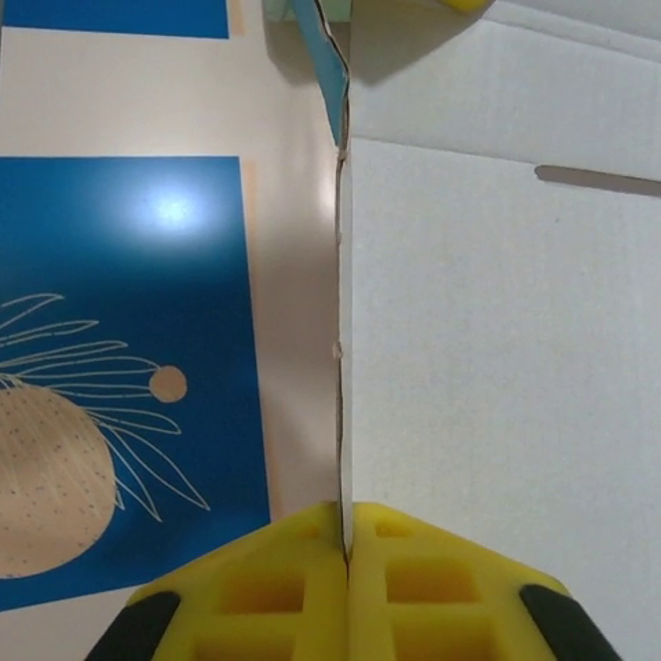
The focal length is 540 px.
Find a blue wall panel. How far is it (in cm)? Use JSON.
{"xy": [81, 386], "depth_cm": 51.4}
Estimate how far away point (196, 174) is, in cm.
54.9
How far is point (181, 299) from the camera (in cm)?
53.9
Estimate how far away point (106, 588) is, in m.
0.510
